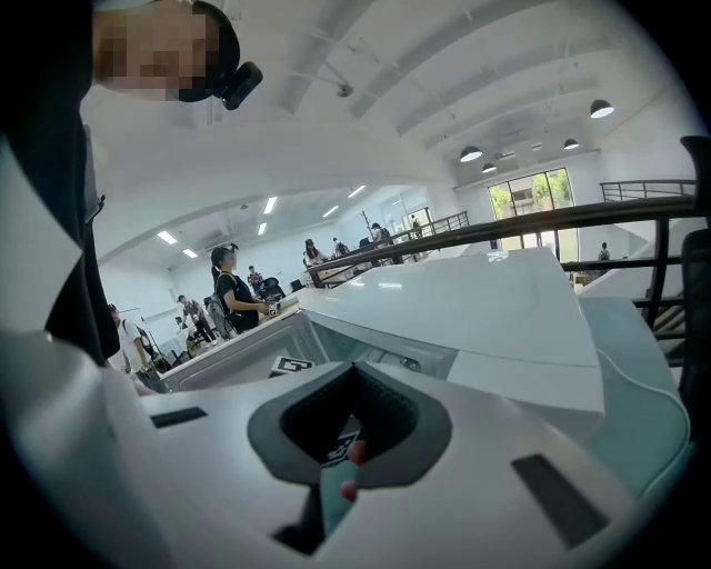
Please verify whether the lens is less than 1000 mm from the point at column 338, row 342.
yes

Please verify whether the lens is less than 470 mm from the point at column 431, row 292.
yes

Please verify whether the lens is less than 1000 mm from the point at column 303, row 135.
no

Please verify whether the lens is less than 1000 mm from the point at column 284, row 135.
no

Please verify whether the lens is less than 310 mm from the point at column 451, row 300.
yes

Please verify whether the lens is less than 90 mm from the point at column 502, row 273.
no

Not the pixel distance, the real one: how far is the point at column 400, row 253 from the point at column 431, row 292 (millimetres)? Reply in plain English.
roughly 867 mm

